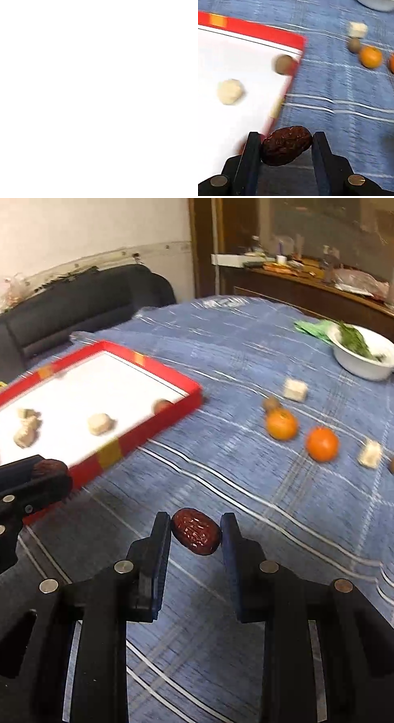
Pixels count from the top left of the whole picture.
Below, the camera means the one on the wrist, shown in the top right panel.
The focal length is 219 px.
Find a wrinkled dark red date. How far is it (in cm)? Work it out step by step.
Pixel: (287, 146)
Opposite edges: (275, 130), (294, 159)
Size in the image = √((294 − 275)² + (159 − 130)²) = 35 px
Physical size ≈ 1.9 cm
Distance = focal length × physical size / size in the image = 219 × 1.9 / 35 = 11.9 cm
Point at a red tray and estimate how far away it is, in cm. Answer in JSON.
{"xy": [291, 41], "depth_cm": 29.1}
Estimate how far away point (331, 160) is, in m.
0.093
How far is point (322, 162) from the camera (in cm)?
9.4
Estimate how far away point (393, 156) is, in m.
0.193
